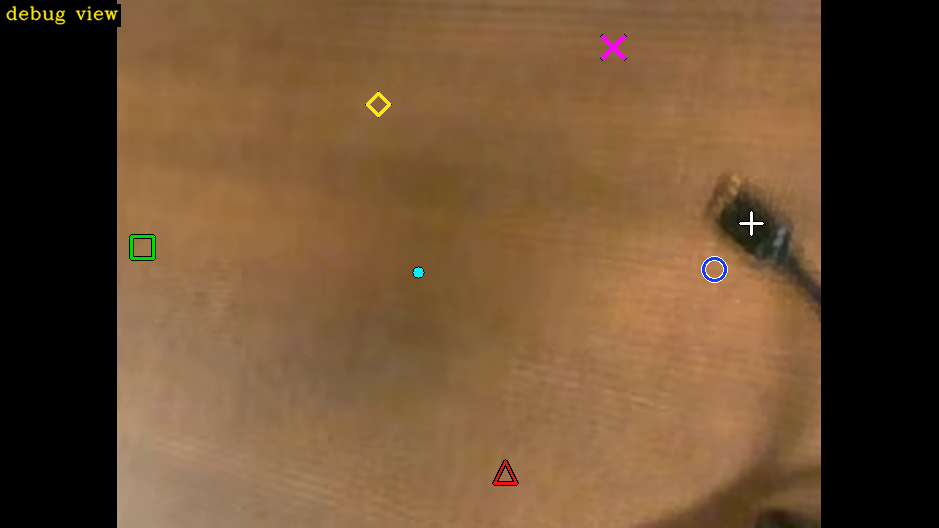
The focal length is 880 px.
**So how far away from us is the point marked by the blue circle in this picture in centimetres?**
29.3 centimetres.

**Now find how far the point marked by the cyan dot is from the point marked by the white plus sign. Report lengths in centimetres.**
11.2 centimetres.

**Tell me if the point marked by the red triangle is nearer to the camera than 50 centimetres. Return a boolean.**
True

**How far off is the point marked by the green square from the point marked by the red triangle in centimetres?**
18.6 centimetres.

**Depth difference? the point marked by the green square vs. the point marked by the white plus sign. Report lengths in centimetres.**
7.6 centimetres.

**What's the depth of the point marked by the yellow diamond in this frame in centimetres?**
34.9 centimetres.

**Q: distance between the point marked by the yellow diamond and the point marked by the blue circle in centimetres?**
14.1 centimetres.

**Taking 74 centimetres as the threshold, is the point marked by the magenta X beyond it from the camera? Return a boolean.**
False

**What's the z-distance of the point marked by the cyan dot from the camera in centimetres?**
32.4 centimetres.

